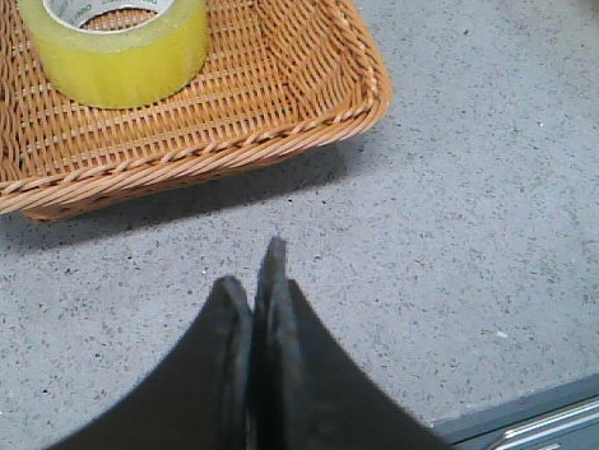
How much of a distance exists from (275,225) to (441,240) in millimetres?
94

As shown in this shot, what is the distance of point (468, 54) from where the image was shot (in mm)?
443

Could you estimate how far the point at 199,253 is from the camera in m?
0.35

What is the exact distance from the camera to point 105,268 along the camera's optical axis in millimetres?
341

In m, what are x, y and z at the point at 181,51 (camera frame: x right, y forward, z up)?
(-0.071, 0.366, 0.104)

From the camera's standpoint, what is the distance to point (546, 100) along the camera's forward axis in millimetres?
423

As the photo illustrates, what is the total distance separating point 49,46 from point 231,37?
0.13 metres

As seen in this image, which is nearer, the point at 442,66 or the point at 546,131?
the point at 546,131

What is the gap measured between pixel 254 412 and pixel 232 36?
365 mm

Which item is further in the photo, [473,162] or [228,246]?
[473,162]

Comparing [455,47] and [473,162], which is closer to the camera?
[473,162]

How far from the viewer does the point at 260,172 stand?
0.38 meters

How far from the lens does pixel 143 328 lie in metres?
0.33

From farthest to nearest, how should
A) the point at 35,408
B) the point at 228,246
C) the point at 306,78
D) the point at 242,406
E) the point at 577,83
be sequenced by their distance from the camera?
the point at 577,83 → the point at 306,78 → the point at 228,246 → the point at 35,408 → the point at 242,406

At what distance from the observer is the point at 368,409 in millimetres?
73

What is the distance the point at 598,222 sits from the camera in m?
0.38

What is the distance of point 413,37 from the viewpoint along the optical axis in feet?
1.48

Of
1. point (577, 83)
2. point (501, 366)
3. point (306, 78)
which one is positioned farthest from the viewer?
point (577, 83)

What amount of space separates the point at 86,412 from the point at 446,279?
197mm

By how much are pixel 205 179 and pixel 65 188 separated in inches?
3.46

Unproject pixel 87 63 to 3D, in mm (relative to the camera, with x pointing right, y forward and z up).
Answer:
(-121, 346, 92)

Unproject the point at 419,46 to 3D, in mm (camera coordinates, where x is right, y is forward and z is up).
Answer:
(86, 445, 127)
